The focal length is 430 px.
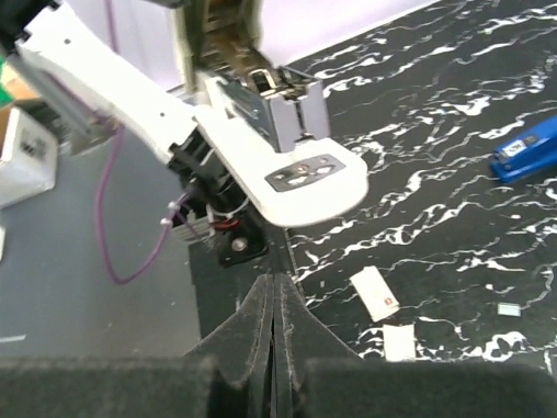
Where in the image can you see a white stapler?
[290,173]

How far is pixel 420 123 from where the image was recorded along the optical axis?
590 mm

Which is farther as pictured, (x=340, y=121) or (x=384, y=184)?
(x=340, y=121)

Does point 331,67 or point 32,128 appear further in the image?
point 32,128

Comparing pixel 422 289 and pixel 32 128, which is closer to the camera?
pixel 422 289

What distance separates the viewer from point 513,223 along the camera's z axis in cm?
47.5

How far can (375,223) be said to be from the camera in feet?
1.743

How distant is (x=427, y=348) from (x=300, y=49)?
1.771ft

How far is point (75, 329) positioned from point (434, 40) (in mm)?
683

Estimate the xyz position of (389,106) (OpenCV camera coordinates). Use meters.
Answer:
(0.160, -0.146, 0.623)

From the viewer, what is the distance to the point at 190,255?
59.9 cm

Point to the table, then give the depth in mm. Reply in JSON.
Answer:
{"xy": [443, 80], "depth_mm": 616}

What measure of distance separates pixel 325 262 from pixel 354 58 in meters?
0.360

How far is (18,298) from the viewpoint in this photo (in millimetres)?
668

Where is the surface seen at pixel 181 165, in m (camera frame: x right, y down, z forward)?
(-0.112, -0.050, 0.500)

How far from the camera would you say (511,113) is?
1.810 ft

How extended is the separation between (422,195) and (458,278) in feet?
0.377

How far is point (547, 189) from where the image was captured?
0.483 metres

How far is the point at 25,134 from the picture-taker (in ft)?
2.501
